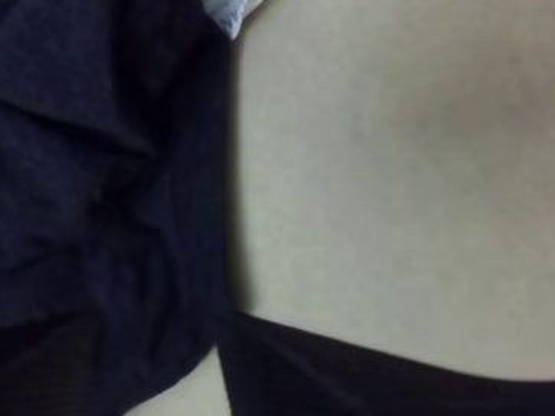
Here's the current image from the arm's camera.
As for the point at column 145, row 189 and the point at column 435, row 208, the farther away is the point at column 145, row 189.
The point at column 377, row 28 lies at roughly 143 millimetres from the camera.
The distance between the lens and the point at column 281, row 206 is 170 millimetres.
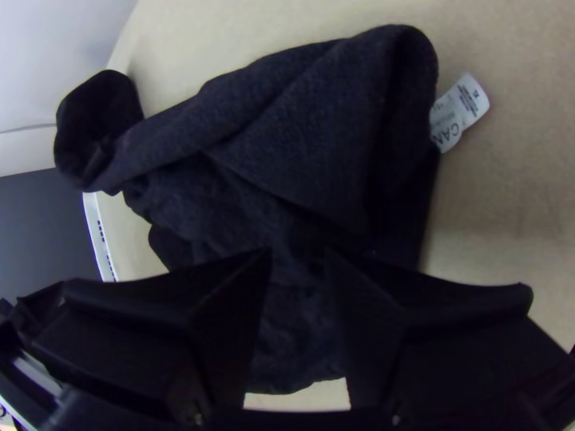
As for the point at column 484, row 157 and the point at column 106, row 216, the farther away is the point at column 106, row 216.
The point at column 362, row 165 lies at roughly 91 millimetres from the camera.
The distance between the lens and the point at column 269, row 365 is 167 millimetres.
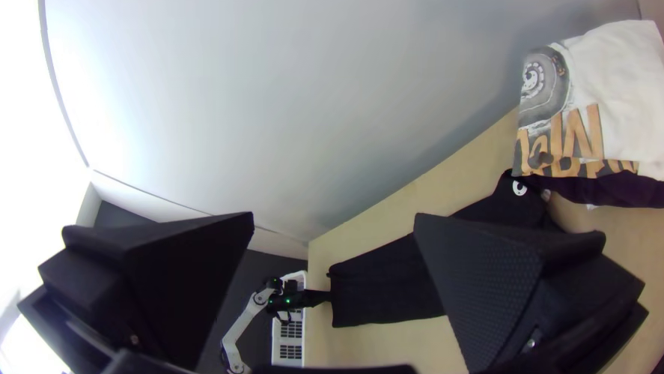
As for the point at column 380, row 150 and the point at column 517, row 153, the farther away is the point at column 380, row 150.
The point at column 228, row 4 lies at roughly 365 millimetres from the camera.
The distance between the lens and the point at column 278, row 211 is 1162 millimetres.
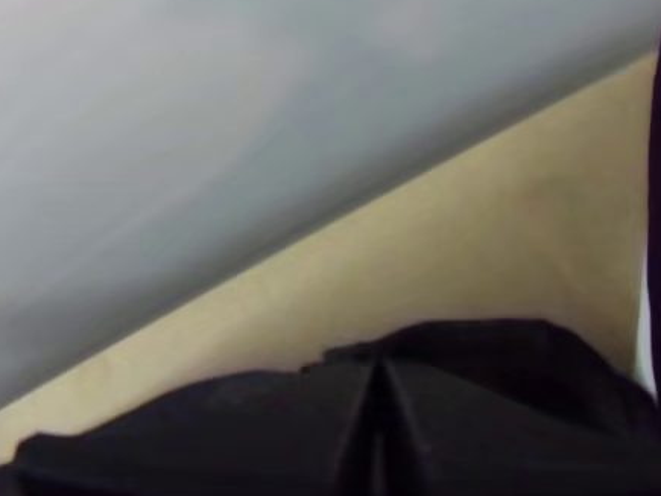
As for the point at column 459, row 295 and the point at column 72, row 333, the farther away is the point at column 72, row 333.
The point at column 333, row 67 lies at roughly 353 millimetres from the camera.
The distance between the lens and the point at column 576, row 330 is 217 millimetres.
